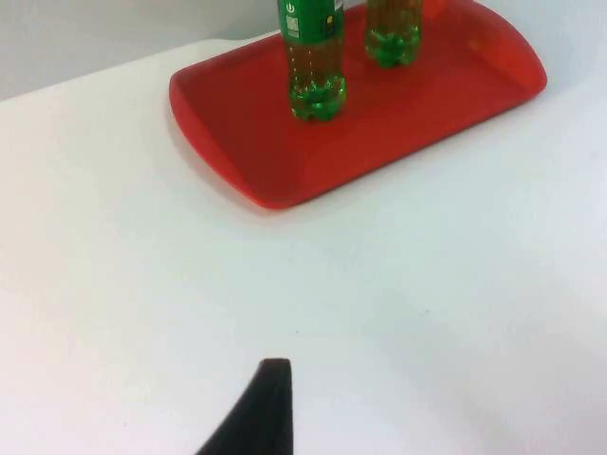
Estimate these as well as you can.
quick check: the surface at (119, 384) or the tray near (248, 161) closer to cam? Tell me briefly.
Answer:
Looks like the surface at (119, 384).
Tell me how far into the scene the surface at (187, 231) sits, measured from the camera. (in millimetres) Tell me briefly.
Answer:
Looks like 533 millimetres.
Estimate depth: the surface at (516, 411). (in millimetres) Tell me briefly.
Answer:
407 millimetres.
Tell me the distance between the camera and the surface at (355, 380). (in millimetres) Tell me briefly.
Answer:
Looks like 428 millimetres.
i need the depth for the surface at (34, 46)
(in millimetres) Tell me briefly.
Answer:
655 millimetres or so.
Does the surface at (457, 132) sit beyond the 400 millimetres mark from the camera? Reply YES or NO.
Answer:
YES
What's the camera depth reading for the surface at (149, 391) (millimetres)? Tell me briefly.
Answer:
Around 433 millimetres.
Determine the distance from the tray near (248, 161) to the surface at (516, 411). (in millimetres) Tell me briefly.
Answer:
approx 332 millimetres
